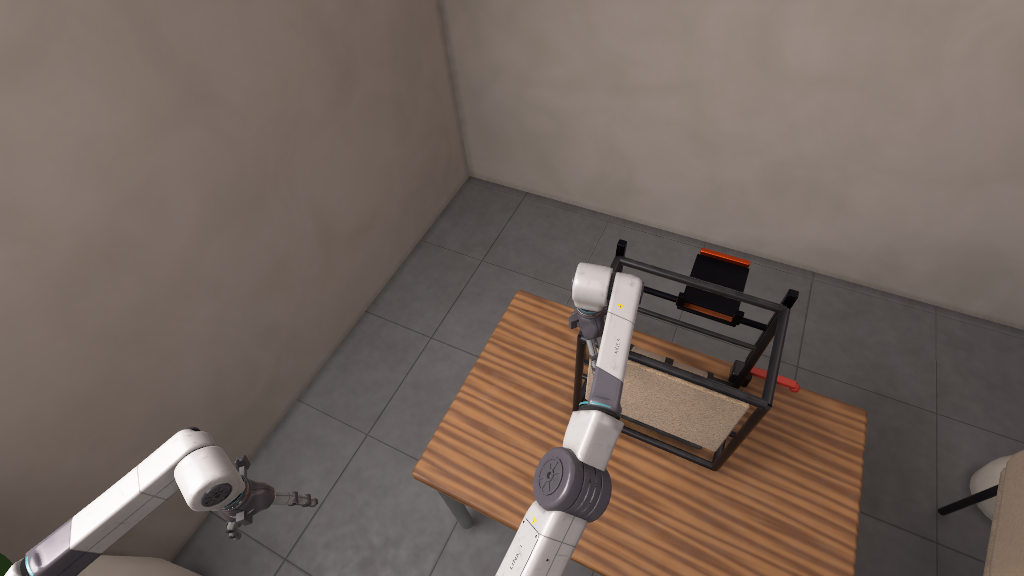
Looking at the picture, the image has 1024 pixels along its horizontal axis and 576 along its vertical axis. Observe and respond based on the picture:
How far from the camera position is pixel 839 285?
277.6 cm

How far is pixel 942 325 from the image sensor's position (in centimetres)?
258.5

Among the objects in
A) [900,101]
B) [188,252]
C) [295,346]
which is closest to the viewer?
[188,252]

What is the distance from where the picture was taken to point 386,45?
7.738ft

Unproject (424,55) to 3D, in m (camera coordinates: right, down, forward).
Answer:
(-0.463, -1.231, 2.644)

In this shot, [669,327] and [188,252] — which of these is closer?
[188,252]

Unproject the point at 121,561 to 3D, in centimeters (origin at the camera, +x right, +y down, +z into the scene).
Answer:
(-132.1, 92.5, 168.9)

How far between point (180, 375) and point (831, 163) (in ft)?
9.64

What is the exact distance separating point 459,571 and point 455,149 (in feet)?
7.85

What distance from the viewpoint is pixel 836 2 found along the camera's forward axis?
1.87 m

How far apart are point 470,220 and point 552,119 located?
840 millimetres

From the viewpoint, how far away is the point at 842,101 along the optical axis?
2.12 meters

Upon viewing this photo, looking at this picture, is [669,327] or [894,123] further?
[669,327]

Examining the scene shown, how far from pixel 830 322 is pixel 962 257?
0.63 m

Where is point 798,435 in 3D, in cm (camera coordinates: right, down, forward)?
(87.8, 45.2, 153.0)

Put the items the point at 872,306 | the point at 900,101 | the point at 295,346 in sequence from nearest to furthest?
the point at 900,101 → the point at 295,346 → the point at 872,306

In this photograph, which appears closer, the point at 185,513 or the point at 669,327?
the point at 185,513

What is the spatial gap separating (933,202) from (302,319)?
2.98 meters

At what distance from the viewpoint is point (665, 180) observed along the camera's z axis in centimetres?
282.4

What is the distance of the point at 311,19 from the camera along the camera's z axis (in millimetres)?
1935

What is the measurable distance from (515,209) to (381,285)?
100.7cm

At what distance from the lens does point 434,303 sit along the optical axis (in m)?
2.90

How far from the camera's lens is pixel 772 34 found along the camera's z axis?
80.45 inches
